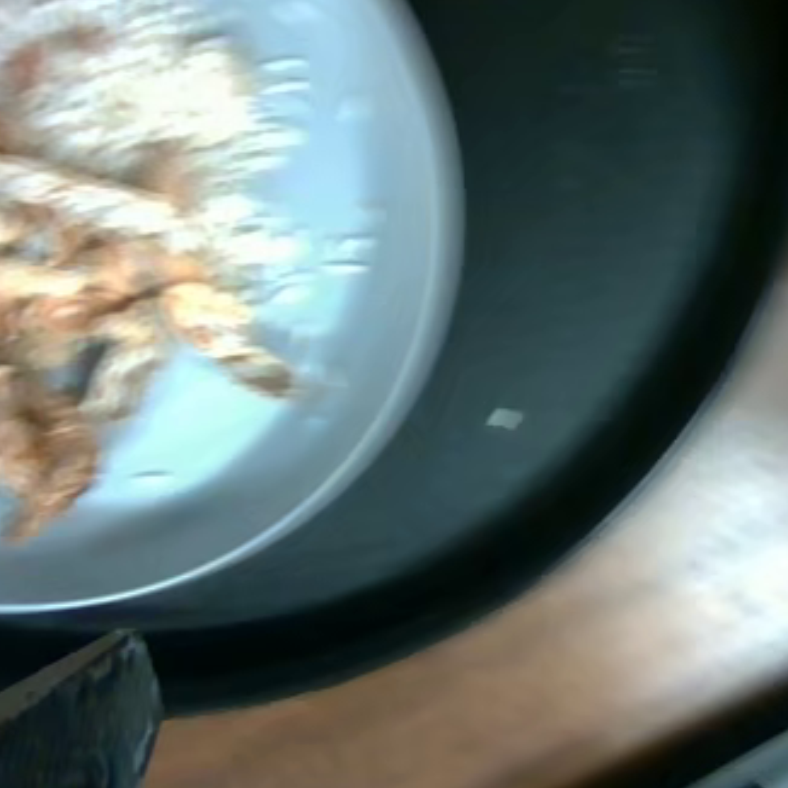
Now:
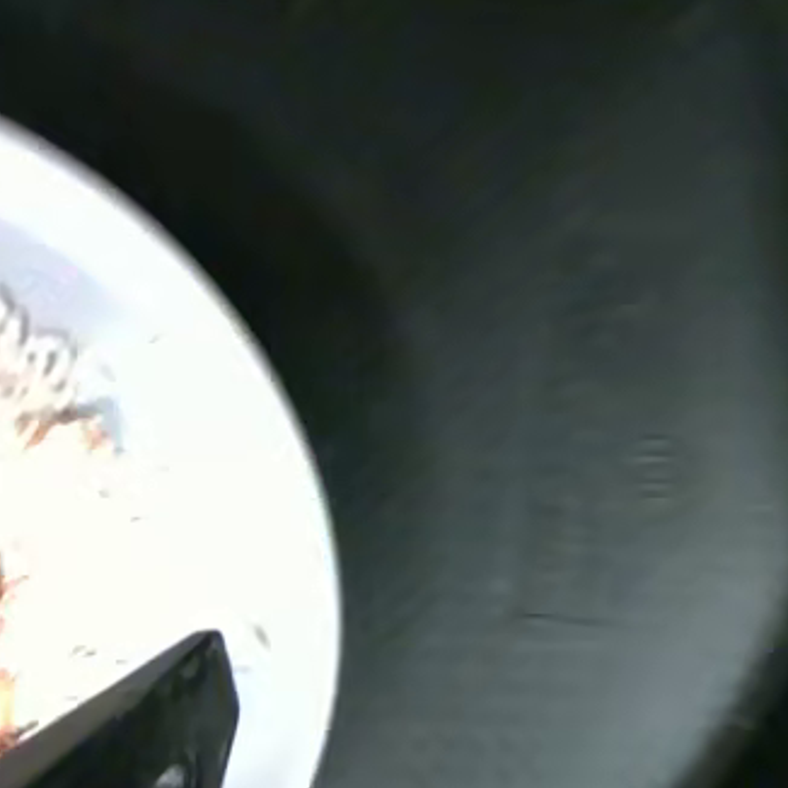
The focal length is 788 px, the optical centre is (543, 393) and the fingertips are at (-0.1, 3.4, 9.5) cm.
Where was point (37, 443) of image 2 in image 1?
[188, 56]
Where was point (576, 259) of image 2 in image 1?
out of view
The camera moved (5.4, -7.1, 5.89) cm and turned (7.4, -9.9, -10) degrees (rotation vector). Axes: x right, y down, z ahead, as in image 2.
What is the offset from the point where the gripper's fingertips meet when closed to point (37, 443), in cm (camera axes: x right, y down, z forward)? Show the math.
Same point in image 1: (188, 56)
Lens distortion: small
Corrected for the turn = (188, 56) rotated by (-7.4, 9.9, 10) degrees = (401, 145)
Shift in x = 401 − 37 = 364 px
Pixels from centre = 401 − 543 = -142 px
Depth = (focal length × move right − pixels from centre × move ahead) ÷ shift = (788 × 5.4 − (-142) × 5.89) ÷ 364 = (4255.2 − (-836.38)) ÷ 364 = 5091.58 ÷ 364 = 14.0 cm
Right of the camera = (x − centre x) × depth ÷ focal length = (37 − 543) × 14.0 ÷ 788 = -9.0 cm
Down from the camera = (y − centre y) × depth ÷ focal length = (443 − 393) × 14.0 ÷ 788 = 0.9 cm
From the fingertips = (right, down, depth) − fingertips = (-9.0, 0.9, 14.0) − (-0.1, 3.4, 9.5) = (-8.9, -2.5, 4.5) cm
Between the fingers? no
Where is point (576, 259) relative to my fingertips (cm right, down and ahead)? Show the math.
Same point in image 1: out of view, so can't triangulate
Estimated depth ≈ 16.3 cm
Right of the camera = (x − centre x) × depth ÷ focal length = (576 − 543) × 16.3 ÷ 788 = 0.7 cm
Down from the camera = (y − centre y) × depth ÷ focal length = (259 − 393) × 16.3 ÷ 788 = -2.8 cm
From the fingertips = (right, down, depth) − fingertips = (0.7, -2.8, 16.3) − (-0.1, 3.4, 9.5) = (0.8, -6.2, 6.8) cm
Between the fingers? no
